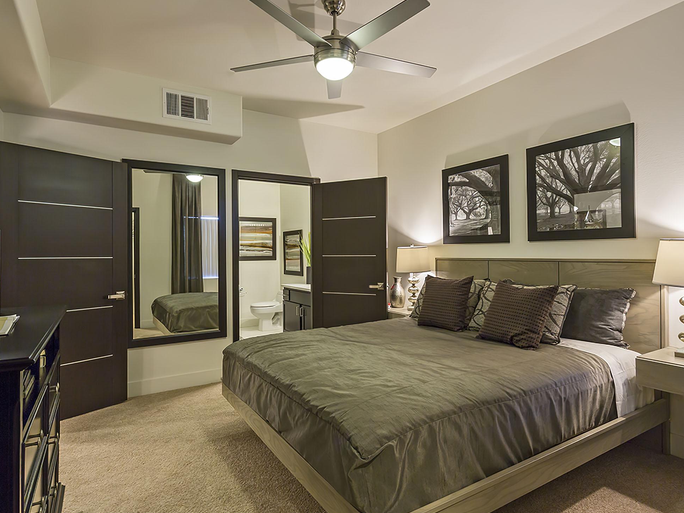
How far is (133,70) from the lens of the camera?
136 inches

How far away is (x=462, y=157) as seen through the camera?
163 inches

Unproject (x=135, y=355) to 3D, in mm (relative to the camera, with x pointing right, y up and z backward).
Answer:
(-1875, -895, -3854)

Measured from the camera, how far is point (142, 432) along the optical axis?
303 centimetres

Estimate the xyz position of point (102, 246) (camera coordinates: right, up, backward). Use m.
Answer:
(-2.00, 0.08, -3.55)

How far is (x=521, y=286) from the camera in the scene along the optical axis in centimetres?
307

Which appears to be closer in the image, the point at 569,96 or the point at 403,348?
the point at 403,348

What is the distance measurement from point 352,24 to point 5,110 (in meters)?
2.74

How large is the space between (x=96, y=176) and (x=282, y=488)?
2820 millimetres

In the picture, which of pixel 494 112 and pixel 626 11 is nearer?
pixel 626 11

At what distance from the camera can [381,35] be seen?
225 centimetres

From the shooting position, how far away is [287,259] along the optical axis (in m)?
6.85

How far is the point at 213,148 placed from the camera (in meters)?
4.23

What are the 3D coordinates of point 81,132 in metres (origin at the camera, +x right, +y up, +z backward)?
(-2.21, 1.05, -3.59)

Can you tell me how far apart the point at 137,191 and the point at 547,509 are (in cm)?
385

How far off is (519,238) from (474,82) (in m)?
1.46

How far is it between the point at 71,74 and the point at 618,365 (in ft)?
14.1

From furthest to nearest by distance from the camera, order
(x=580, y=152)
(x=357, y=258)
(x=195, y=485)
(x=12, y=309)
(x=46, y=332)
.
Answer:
(x=357, y=258), (x=580, y=152), (x=195, y=485), (x=12, y=309), (x=46, y=332)

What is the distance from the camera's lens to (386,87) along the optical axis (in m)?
3.85

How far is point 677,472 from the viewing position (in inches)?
96.8

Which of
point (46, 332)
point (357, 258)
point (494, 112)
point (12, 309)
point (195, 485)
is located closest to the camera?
point (46, 332)

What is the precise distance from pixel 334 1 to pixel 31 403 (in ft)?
8.01

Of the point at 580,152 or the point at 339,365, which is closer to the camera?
the point at 339,365
